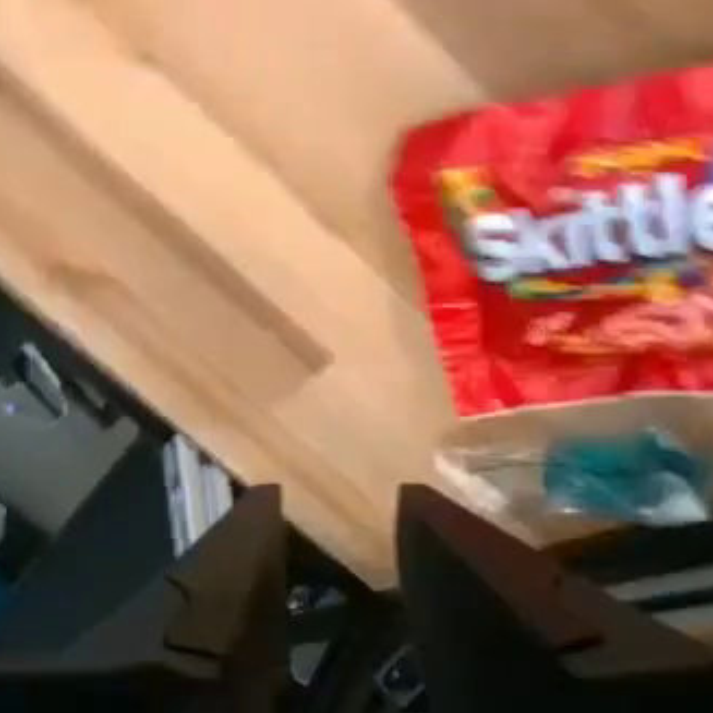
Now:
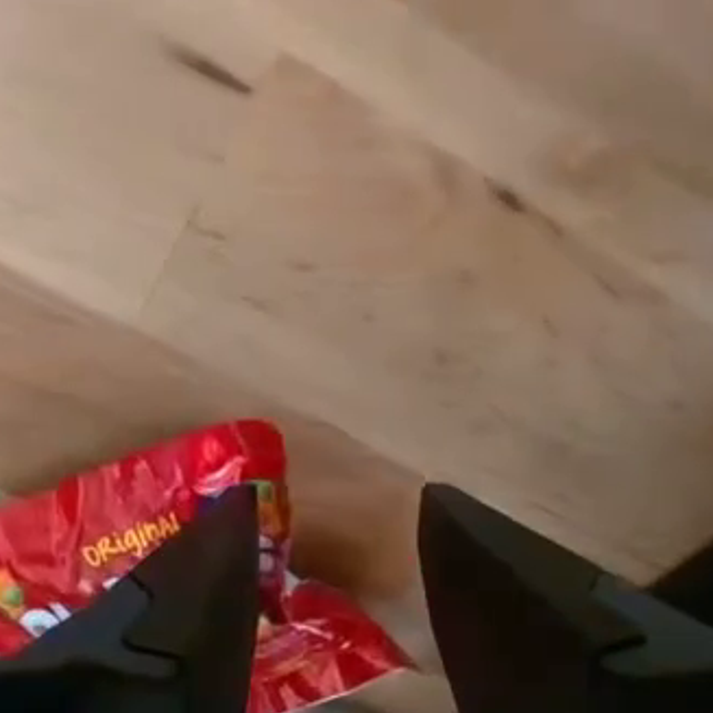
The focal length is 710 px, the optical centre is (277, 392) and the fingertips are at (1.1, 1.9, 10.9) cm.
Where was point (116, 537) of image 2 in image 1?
[622, 152]
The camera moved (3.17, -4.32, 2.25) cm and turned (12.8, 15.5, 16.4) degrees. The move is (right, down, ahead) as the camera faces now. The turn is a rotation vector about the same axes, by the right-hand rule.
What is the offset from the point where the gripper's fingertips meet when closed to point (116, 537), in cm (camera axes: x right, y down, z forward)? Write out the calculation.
Same point in image 1: (622, 152)
Lens distortion: small
Without the rotation = (622, 152) rotated by (-12.8, -15.5, -16.4) degrees = (349, 279)
Parallax in y = 279 - 537 = -258 px
Pixels from centre = 279 - 392 = -113 px
Depth = (focal length * move down - pixels from centre * move ahead) / parallax = (710 * (-4.32) - (-113) * 2.25) / (-258) = (-3067.2 - (-254.25)) / (-258) = -2812.95 / (-258) = 10.9 cm
Right of the camera = (x - centre x) * depth / focal length = (116 - 277) * 10.9 / 710 = -2.5 cm
Down from the camera = (y - centre y) * depth / focal length = (537 - 392) * 10.9 / 710 = 2.2 cm
From the fingertips = (right, down, depth) - fingertips = (-2.5, 2.2, 10.9) - (1.1, 1.9, 10.9) = (-3.6, 0.3, 0.0) cm
Is that point where the fingertips would close? maybe
